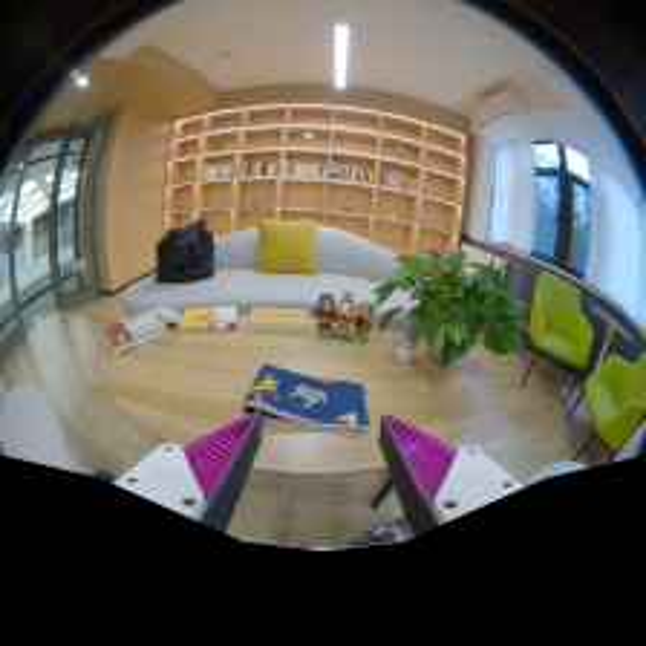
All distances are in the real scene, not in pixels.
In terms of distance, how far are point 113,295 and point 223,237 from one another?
1.561 metres

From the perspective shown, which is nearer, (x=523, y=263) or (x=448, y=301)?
(x=448, y=301)

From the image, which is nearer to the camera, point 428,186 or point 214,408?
point 214,408

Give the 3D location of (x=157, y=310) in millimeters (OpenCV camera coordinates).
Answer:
(-563, -41, 719)

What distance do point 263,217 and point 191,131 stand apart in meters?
1.780

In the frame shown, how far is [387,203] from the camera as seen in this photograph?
2899 millimetres

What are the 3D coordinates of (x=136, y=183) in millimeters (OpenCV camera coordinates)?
(-2124, -1583, 1900)

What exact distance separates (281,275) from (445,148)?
2741 mm

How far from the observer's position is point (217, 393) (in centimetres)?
51.5

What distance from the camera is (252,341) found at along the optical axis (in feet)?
2.424

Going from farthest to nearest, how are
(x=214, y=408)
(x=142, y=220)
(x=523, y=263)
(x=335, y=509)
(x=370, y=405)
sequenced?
(x=142, y=220)
(x=523, y=263)
(x=335, y=509)
(x=370, y=405)
(x=214, y=408)

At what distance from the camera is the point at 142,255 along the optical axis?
2384mm

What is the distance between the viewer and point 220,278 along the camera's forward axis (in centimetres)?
142.3

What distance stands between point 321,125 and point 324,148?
0.315 metres

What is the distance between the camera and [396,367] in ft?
2.257

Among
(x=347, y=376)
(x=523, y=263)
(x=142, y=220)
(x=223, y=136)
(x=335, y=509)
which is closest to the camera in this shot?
(x=347, y=376)

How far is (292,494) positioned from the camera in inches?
29.04

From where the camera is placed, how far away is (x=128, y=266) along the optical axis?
2.167 metres

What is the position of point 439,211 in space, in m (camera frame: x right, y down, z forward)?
(1.585, -1.500, 2.942)

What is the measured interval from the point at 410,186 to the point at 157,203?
128.63 inches

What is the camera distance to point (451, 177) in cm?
256.1

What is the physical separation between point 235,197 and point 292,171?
2.548 feet
